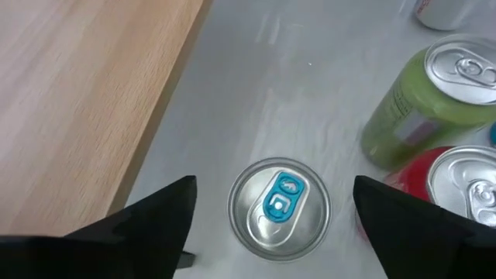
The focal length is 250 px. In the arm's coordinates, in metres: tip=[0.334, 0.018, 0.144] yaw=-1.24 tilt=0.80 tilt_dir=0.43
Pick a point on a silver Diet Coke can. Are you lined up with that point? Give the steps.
Silver Diet Coke can: pixel (443, 15)
Where the gripper would land if it went straight down: (274, 195)
Offset right in the image ≈ 0.205 m
Offset up in the image ≈ 0.231 m
Image right, in the arm's axes = (cos(yaw), sin(yaw)) = (cos(-1.24), sin(-1.24)) = (0.325, -0.946)
Image up, in the arm's axes = (-sin(yaw), cos(yaw)) = (0.946, 0.325)
Move = offset right · image right + offset up · image up = 0.205 · (0.325, -0.946) + 0.231 · (0.946, 0.325) = (0.285, -0.119) m
Target = tip + move = (0.334, 0.018) + (0.285, -0.119) = (0.619, -0.101) m
Distance to move = √(0.285² + (-0.119)²) = 0.309 m
Lined up (within 0.02 m)? 0.309 ≥ 0.02, so no
